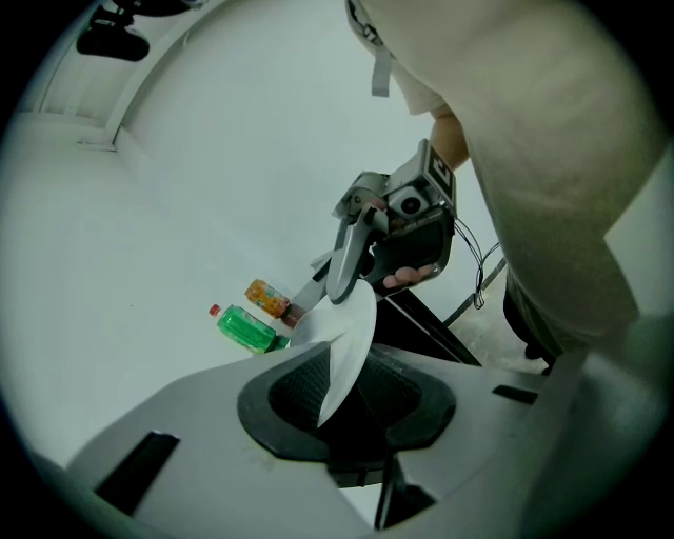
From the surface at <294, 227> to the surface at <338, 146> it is 16.2 in.
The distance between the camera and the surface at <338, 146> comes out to 23.4 in.
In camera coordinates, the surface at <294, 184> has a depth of 24.8 in.
